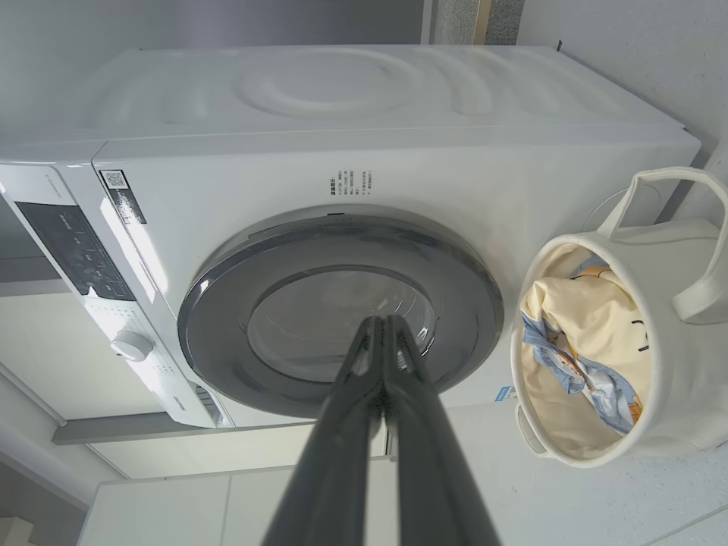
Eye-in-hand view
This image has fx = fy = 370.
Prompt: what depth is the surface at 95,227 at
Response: 19.3 in.

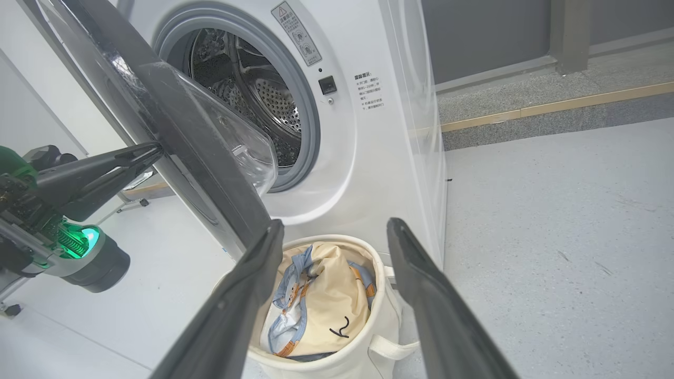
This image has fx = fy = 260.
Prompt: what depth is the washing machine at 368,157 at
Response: 16.4 in.

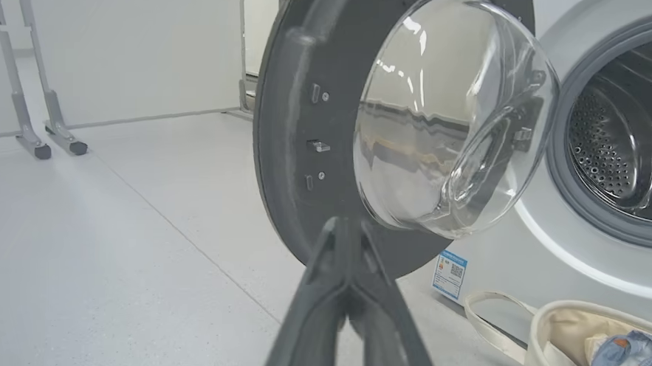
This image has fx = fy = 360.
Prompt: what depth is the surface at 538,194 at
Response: 24.8 in.

